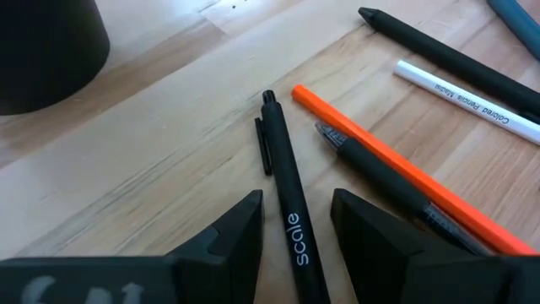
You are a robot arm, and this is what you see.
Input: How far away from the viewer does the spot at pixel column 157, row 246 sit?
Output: 10.1 centimeters.
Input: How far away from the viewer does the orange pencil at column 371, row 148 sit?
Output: 11.4 centimeters.
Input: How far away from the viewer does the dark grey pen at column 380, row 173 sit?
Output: 10.6 centimeters.
